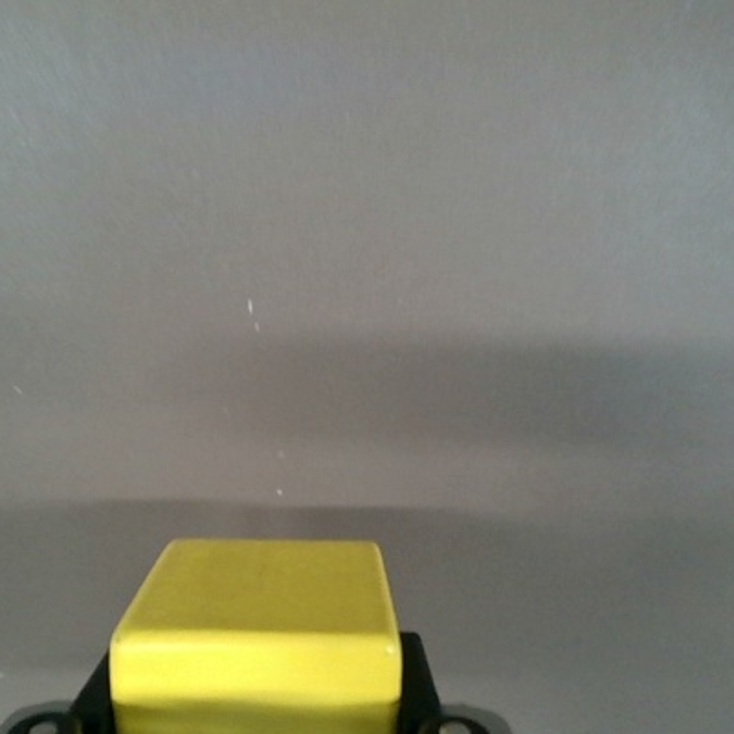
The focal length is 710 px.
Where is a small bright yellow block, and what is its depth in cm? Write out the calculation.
Position in the image: (255, 648)
Edge pixels: (112, 695), (399, 695)
Span in the image = 399 − 112 = 287 px
Actual span ≈ 4.9 cm
Depth = focal length × actual span ÷ span in the image = 710 × 4.9 ÷ 287 = 12.1 cm
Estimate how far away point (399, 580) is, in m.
0.228
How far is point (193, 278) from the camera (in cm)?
20.1
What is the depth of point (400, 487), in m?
0.220
